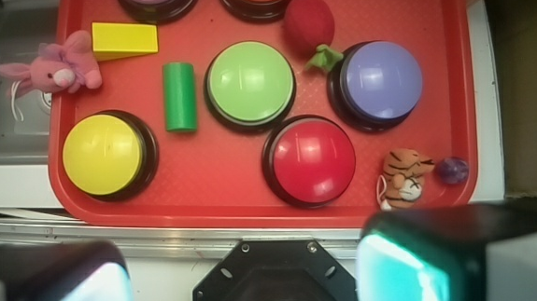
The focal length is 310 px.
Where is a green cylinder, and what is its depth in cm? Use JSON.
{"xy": [177, 74], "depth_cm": 28.3}
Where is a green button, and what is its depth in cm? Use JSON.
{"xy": [250, 78], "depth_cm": 27.5}
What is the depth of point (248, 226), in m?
0.29
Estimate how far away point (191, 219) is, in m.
0.29
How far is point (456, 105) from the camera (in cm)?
31.6
